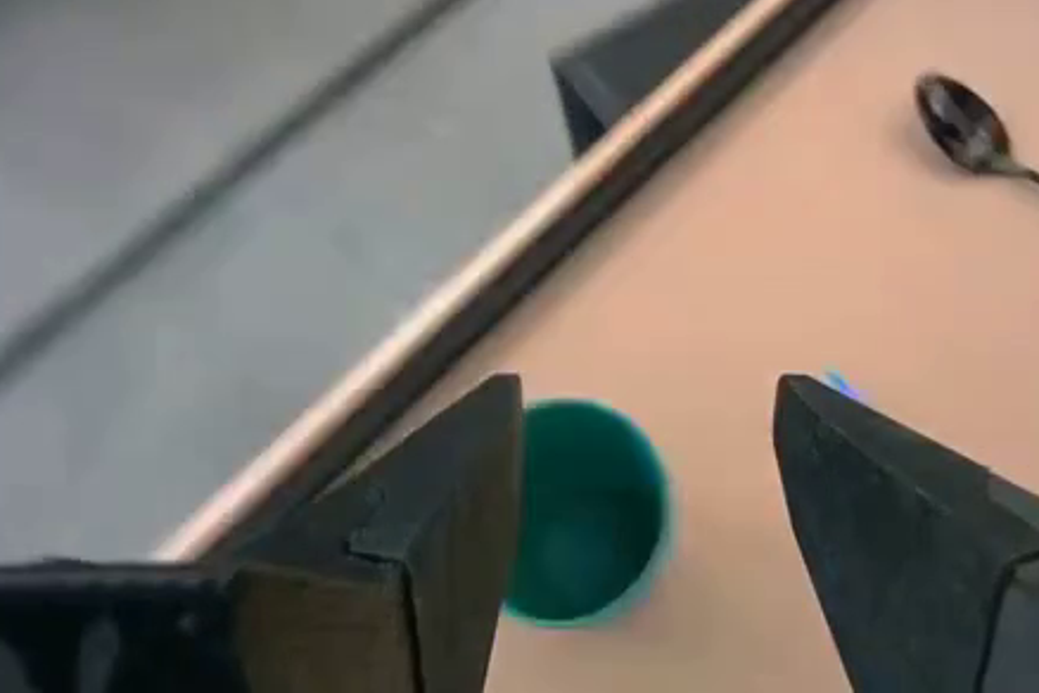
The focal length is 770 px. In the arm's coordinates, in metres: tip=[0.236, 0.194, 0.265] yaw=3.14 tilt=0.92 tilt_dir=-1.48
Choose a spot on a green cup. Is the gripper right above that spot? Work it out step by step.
Green cup: pixel (591, 542)
Going straight down, the gripper lands at: (687, 645)
Gap right in the image ≈ -0.041 m
Gap up in the image ≈ 0.043 m
Image right, in the arm's axes = (cos(yaw), sin(yaw)) = (cos(3.14), sin(3.14)) = (-1.000, 0.002)
Image up, in the arm's axes = (-sin(yaw), cos(yaw)) = (-0.002, -1.000)
Move = gap right · image right + gap up · image up = -0.041 · (-1.000, 0.002) + 0.043 · (-0.002, -1.000) = (0.041, -0.043) m
New position = tip + move = (0.236, 0.194) + (0.041, -0.043) = (0.277, 0.151) m
Length of the move = √(0.041² + (-0.043)²) = 0.059 m
Lined up (within 0.02 m)? 0.059 ≥ 0.02, so no
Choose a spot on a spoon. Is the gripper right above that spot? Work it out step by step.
Spoon: pixel (966, 126)
Going straight down, the gripper lands at: (687, 645)
Gap right in the image ≈ 0.170 m
Gap up in the image ≈ 0.246 m
Image right, in the arm's axes = (cos(yaw), sin(yaw)) = (cos(3.14), sin(3.14)) = (-1.000, 0.002)
Image up, in the arm's axes = (-sin(yaw), cos(yaw)) = (-0.002, -1.000)
Move = gap right · image right + gap up · image up = 0.170 · (-1.000, 0.002) + 0.246 · (-0.002, -1.000) = (-0.170, -0.246) m
New position = tip + move = (0.236, 0.194) + (-0.170, -0.246) = (0.066, -0.052) m
Length of the move = √((-0.170)² + (-0.246)²) = 0.299 m
Lined up (within 0.02 m)? 0.299 ≥ 0.02, so no
